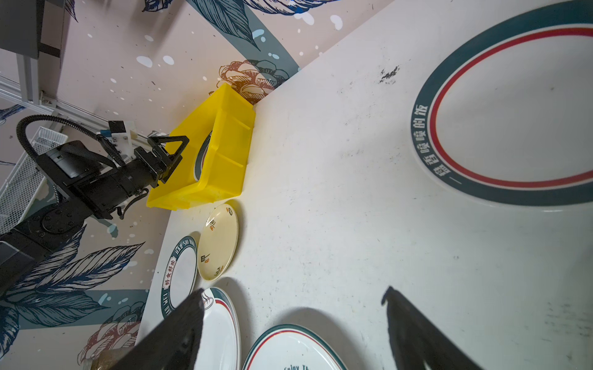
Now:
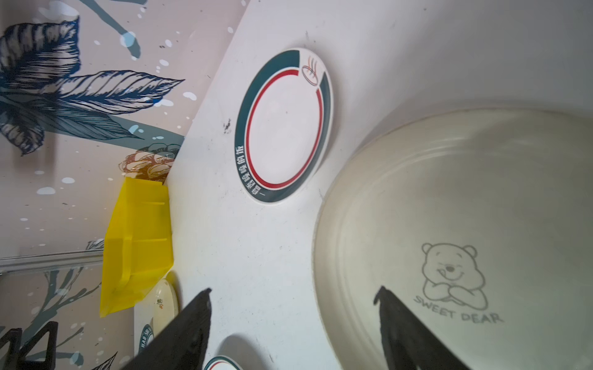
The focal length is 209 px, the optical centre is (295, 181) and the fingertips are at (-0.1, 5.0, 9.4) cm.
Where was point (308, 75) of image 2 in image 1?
out of view
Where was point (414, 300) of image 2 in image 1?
out of view
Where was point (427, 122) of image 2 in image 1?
out of view
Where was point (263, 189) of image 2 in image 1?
[454, 174]
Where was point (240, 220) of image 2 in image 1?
[378, 193]
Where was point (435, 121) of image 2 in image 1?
out of view
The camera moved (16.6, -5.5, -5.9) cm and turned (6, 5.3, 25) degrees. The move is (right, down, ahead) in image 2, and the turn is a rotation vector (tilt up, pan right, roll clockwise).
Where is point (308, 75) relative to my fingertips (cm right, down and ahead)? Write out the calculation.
In image 1: out of view, so can't triangulate
Depth by eye: about 24.1 cm
Right of the camera: about 1.5 cm
Down from the camera: about -11.5 cm
From the fingertips = (right, down, depth) - fingertips = (1.5, -11.5, 24.1) - (-0.1, 5.0, 9.4) = (1.6, -16.5, 14.7) cm
Between the fingers? no
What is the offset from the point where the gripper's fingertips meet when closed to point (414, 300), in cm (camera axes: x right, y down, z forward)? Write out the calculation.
In image 1: out of view, so can't triangulate
Depth by eye: about 15.3 cm
Right of the camera: about 8.8 cm
Down from the camera: about 8.2 cm
From the fingertips = (right, down, depth) - fingertips = (8.8, 8.2, 15.3) - (-0.1, 5.0, 9.4) = (8.9, 3.2, 5.9) cm
Between the fingers? no
